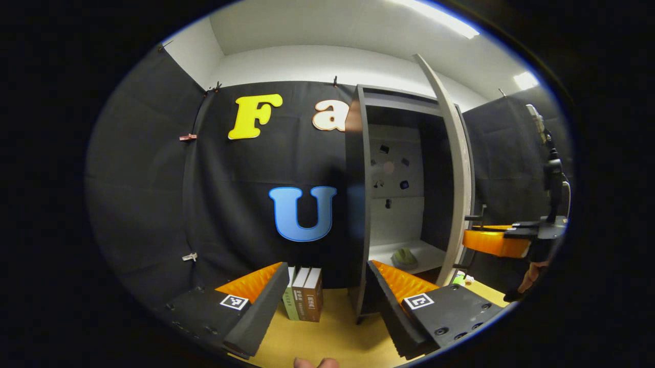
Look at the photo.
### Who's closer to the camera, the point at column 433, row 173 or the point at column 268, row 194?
point at column 433, row 173

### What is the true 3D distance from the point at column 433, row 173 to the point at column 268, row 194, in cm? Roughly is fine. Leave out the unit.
77

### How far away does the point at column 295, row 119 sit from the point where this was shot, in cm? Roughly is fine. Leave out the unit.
78

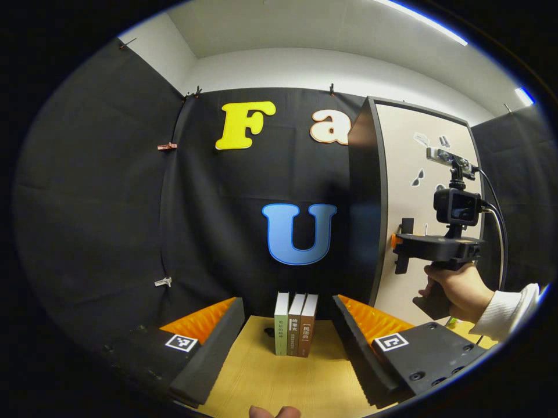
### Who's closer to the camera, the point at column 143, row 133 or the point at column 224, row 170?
point at column 143, row 133

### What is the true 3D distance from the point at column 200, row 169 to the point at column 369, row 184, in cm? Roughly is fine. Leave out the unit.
68

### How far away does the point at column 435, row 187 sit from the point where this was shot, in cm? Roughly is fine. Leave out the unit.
33

